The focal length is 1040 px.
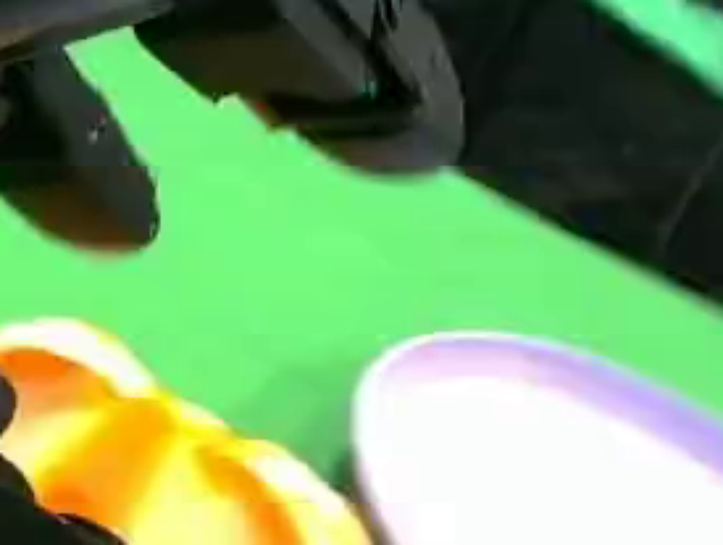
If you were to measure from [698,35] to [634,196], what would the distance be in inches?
7.71

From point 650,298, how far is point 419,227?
0.475 feet

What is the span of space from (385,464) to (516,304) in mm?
203

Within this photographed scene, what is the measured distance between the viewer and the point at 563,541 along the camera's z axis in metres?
0.312

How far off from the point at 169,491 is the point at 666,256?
2.979 feet

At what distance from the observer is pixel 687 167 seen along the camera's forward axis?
100.7 centimetres

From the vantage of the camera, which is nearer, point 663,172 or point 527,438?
point 527,438

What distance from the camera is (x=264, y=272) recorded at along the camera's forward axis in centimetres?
38.9

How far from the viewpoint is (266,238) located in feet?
1.371

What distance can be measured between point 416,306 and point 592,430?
89mm

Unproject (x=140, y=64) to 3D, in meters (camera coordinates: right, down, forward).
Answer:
(-0.118, -0.111, 0.543)

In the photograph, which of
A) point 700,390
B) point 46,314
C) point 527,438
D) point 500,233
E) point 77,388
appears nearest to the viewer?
point 77,388

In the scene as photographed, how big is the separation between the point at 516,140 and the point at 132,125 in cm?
63.5

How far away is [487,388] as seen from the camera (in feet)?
1.158

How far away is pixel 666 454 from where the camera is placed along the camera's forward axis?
1.218 feet

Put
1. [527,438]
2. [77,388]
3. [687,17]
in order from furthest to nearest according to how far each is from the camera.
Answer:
[687,17] > [527,438] > [77,388]

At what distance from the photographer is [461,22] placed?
40.57 inches

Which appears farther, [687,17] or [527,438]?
[687,17]

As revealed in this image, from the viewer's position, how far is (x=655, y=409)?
0.376 meters

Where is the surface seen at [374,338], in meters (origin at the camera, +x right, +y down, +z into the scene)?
(0.004, 0.024, 0.381)

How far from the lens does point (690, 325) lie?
0.557 meters

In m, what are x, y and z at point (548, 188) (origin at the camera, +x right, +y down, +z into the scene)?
(0.181, -0.083, 1.039)

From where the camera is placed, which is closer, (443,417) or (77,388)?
(77,388)
